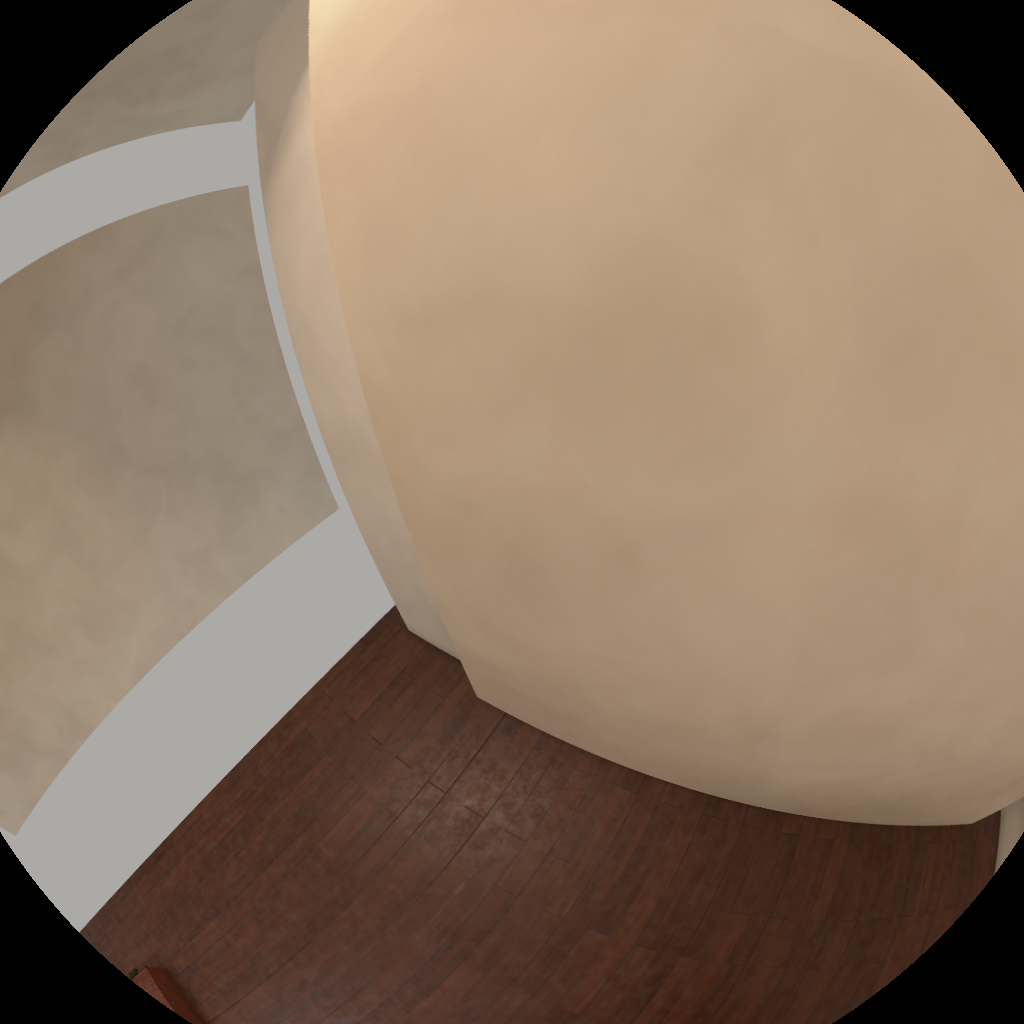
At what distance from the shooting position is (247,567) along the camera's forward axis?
2175mm

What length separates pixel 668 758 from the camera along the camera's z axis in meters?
0.853

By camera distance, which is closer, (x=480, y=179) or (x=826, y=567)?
(x=480, y=179)

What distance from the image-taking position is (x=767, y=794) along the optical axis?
706 millimetres

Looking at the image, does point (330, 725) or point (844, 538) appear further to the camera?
point (330, 725)

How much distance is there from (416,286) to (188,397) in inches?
86.75

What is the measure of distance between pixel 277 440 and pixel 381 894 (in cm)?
268.6

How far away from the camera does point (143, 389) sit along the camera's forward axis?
49.65 inches

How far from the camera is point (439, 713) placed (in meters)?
1.377

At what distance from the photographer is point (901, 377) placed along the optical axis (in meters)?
0.188

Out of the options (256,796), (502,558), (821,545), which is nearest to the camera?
(821,545)

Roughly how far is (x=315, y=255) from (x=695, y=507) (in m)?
1.002

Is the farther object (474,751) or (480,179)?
(474,751)

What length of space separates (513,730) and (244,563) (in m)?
2.204

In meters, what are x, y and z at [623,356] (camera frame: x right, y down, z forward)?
(0.123, -0.171, 0.363)

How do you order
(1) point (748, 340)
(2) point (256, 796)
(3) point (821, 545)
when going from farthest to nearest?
1. (2) point (256, 796)
2. (3) point (821, 545)
3. (1) point (748, 340)

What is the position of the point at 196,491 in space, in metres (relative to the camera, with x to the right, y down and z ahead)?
(-2.054, -0.133, 1.742)

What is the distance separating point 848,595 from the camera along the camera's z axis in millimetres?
332

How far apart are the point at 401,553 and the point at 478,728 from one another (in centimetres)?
78.5

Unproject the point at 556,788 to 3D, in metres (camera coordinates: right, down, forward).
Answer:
(0.164, 1.021, 1.067)

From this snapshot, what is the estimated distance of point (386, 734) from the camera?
1.298 m

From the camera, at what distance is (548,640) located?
2.584 feet

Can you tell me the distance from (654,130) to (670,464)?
1.244 ft
